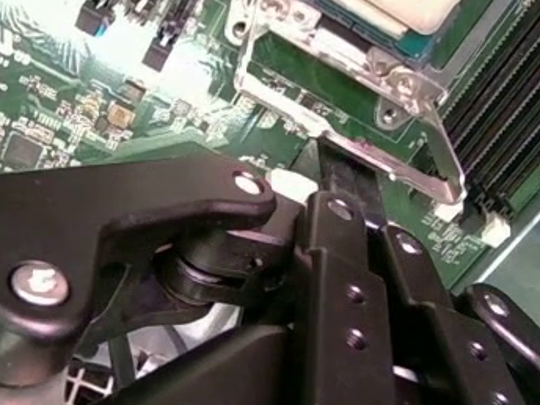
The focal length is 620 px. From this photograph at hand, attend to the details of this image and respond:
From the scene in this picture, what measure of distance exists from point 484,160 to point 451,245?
37mm

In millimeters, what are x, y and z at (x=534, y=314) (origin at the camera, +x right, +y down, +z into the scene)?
(85, 36, 198)

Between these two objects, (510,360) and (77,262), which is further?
(510,360)

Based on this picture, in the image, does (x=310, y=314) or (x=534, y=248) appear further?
(x=534, y=248)

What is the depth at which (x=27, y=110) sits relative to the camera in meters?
0.20

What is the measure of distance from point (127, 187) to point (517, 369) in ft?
0.24

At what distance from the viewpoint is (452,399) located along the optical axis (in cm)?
8.4

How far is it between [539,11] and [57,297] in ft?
0.56

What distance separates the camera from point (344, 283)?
0.10m

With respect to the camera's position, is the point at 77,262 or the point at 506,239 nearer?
the point at 77,262

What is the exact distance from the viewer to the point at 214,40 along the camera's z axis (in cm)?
19.4

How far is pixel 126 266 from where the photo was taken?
10.0cm

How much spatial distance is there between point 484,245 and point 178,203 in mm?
164

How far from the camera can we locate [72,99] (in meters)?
0.20

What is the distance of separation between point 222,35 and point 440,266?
118mm

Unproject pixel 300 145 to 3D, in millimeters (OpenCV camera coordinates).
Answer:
(10, -19, 211)

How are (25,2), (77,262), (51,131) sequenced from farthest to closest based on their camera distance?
(51,131)
(25,2)
(77,262)

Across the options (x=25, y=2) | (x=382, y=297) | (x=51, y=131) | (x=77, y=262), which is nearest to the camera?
(x=77, y=262)

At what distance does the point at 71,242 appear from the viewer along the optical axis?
7.9 cm

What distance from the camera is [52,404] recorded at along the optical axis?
7.0 centimetres

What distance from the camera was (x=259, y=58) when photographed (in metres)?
0.20

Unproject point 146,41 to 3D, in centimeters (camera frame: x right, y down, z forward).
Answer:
(-3.8, -5.0, 19.3)
